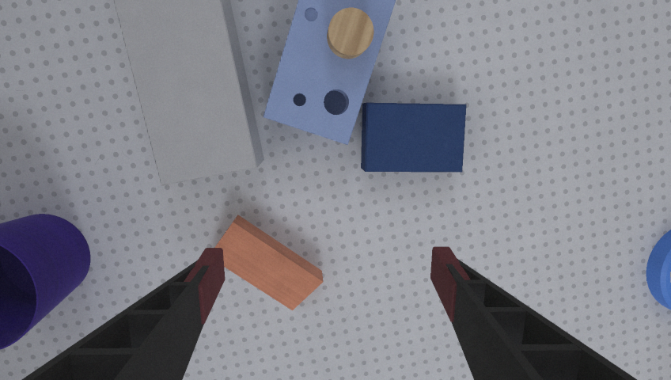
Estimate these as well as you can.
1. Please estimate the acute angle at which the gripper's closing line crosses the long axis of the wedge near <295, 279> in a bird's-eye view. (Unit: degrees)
36 degrees
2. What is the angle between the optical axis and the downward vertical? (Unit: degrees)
10 degrees
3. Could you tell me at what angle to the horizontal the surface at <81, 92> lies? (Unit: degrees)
0 degrees
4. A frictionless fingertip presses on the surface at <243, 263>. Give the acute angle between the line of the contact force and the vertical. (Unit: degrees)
31 degrees
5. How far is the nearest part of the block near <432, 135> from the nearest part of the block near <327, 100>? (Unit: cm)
0.6 cm
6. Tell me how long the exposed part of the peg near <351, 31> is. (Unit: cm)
2.1 cm
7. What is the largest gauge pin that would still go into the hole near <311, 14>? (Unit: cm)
0.9 cm
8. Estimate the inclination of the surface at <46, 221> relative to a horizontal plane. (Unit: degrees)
87 degrees
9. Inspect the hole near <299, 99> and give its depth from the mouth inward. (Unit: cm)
1.2 cm
